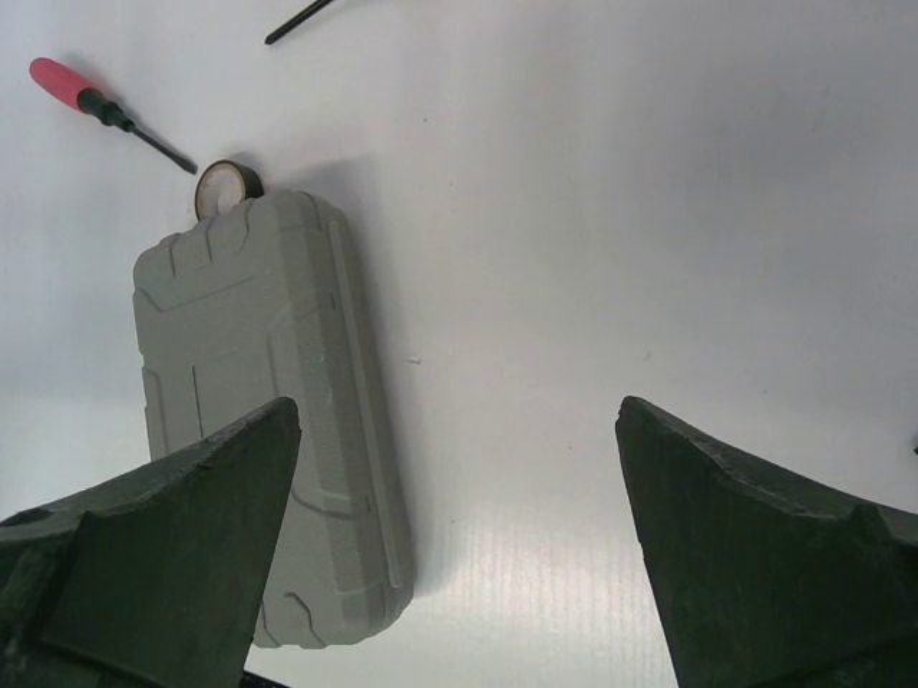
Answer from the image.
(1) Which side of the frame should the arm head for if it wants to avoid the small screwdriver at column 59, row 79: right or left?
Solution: Right
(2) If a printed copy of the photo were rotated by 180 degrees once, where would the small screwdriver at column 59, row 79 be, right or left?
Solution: Right
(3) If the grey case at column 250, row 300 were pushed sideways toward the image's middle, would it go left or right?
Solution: Right
